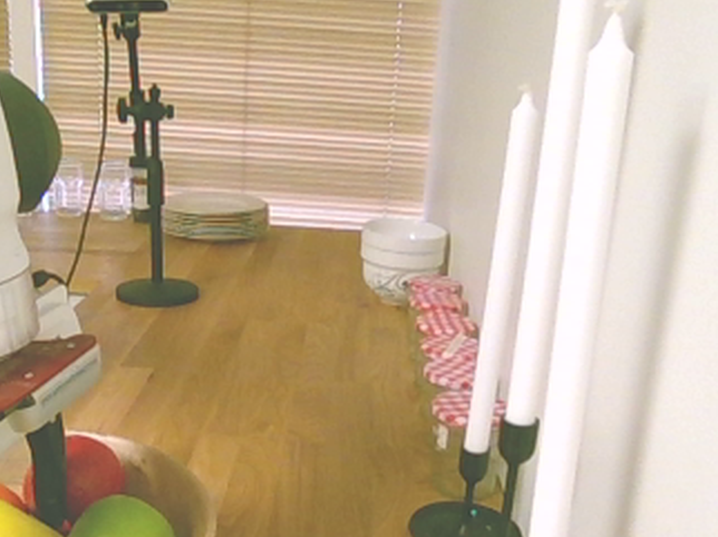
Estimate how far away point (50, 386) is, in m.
0.611
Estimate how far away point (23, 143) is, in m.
0.595
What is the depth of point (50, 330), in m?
0.603
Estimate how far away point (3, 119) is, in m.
0.503
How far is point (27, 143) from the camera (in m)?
0.597
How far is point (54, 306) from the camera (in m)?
0.608
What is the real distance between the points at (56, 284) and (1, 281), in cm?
11.4
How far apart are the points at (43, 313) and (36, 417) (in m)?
0.072
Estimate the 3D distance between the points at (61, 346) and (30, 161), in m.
0.130
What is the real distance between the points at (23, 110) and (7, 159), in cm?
10.7
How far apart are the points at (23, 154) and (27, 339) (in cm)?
13.8
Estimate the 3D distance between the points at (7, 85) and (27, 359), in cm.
19.0
